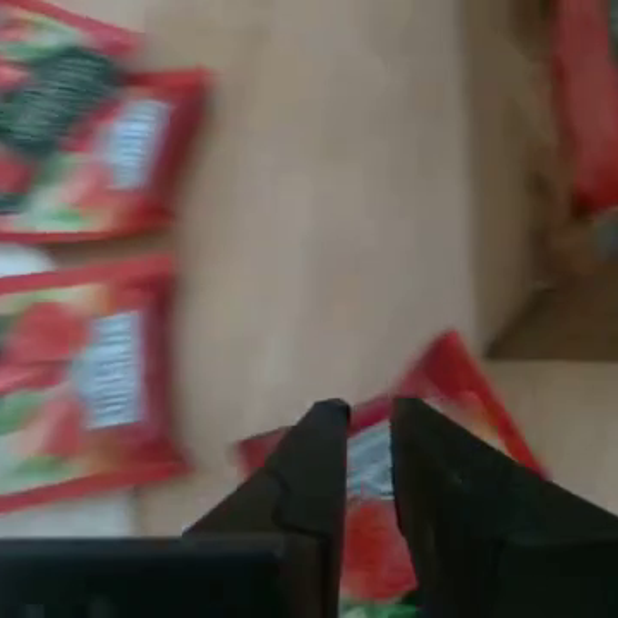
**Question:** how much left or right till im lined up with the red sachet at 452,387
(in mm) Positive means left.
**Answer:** -24

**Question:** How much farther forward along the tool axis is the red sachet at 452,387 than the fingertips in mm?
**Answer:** 23

